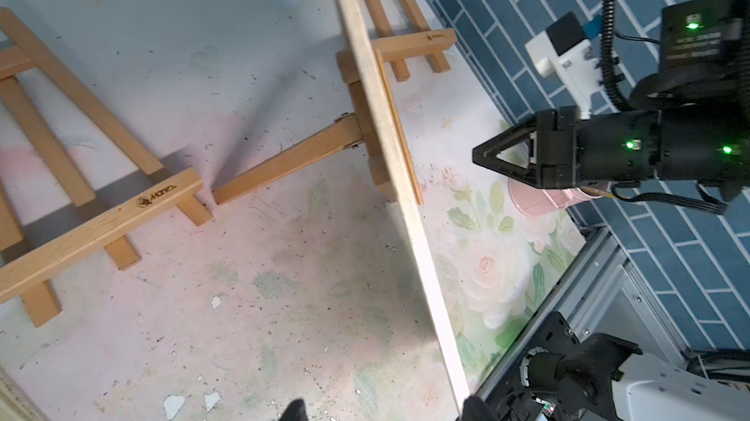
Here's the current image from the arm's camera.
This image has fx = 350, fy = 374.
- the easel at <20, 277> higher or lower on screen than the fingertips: higher
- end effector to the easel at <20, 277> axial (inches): 7.2
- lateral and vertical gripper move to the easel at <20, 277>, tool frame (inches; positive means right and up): (-12.4, -4.0)
